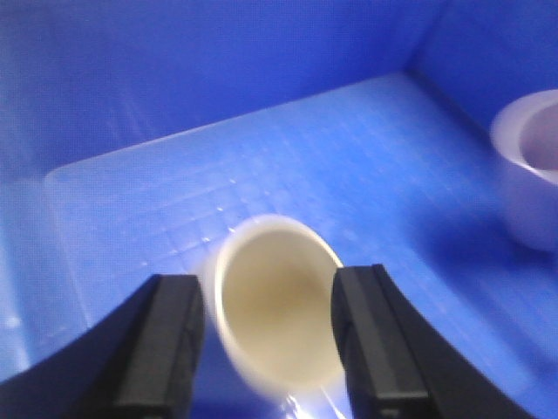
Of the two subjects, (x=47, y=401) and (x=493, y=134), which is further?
(x=493, y=134)

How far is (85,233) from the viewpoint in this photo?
0.30 meters

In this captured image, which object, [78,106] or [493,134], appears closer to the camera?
[78,106]

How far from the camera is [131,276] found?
289mm

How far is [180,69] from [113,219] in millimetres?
120

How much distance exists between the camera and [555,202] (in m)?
0.29

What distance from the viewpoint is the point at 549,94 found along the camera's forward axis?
1.203 feet

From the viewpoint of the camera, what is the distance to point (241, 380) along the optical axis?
0.696ft

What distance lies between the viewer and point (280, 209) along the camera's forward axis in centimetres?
34.5

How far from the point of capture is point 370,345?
0.08 meters

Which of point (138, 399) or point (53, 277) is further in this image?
point (53, 277)

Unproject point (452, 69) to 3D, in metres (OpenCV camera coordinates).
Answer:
(0.188, -0.124, 0.446)

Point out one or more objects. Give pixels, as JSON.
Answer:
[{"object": "cream cup", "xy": [277, 301]}]

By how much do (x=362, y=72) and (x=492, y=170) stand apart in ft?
0.52

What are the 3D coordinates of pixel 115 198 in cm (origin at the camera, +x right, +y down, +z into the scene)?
(-11.4, 0.6, 32.2)

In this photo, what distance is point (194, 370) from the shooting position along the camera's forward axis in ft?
0.35

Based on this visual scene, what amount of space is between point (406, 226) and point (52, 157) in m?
0.28

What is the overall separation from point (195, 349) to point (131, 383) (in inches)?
1.20
